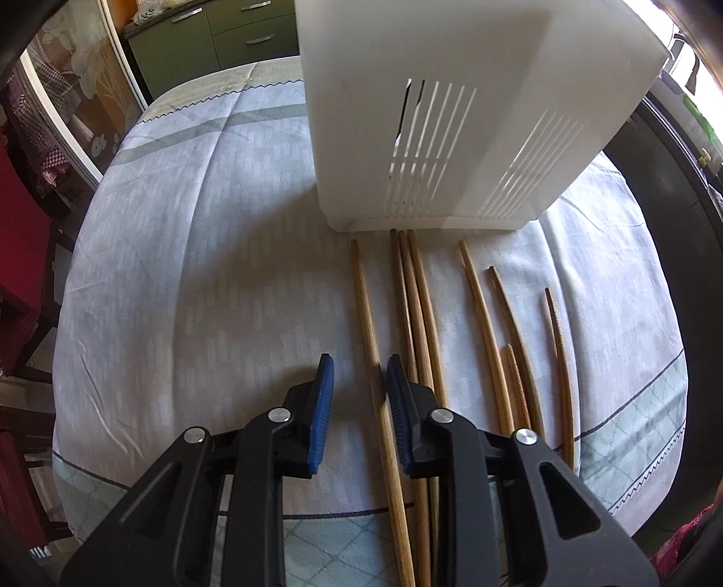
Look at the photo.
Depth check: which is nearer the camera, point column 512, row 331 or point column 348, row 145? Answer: point column 348, row 145
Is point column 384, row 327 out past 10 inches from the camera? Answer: nope
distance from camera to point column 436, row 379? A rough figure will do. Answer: Close to 5 inches.
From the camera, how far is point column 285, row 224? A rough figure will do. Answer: 6 inches from the camera.
